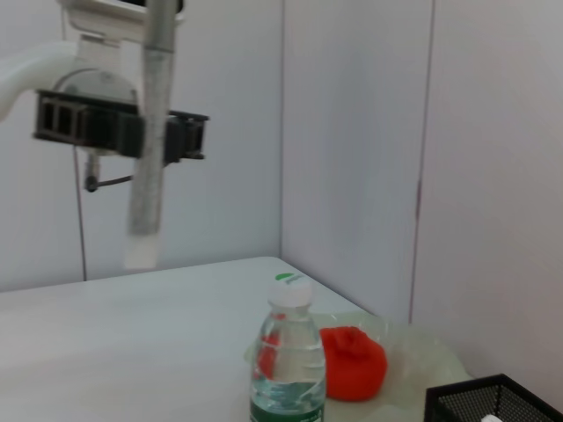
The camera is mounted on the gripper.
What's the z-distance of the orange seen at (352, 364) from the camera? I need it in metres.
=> Approximately 0.53 metres.
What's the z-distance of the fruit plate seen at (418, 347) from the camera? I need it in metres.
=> Approximately 0.59 metres.
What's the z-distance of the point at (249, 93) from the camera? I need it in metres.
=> Approximately 0.92 metres.
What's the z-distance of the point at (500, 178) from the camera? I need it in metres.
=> Approximately 0.55 metres.
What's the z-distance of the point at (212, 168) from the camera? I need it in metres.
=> Approximately 0.92 metres.
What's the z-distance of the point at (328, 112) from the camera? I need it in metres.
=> Approximately 0.83 metres.
